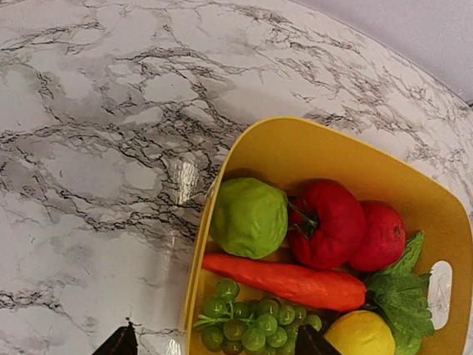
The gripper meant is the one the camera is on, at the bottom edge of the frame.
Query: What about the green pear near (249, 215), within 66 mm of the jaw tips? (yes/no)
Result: No
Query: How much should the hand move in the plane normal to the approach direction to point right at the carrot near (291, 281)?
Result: Move 6.9 cm right and 7.9 cm down.
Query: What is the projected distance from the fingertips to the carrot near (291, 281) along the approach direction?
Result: Approx. 11.8 cm.
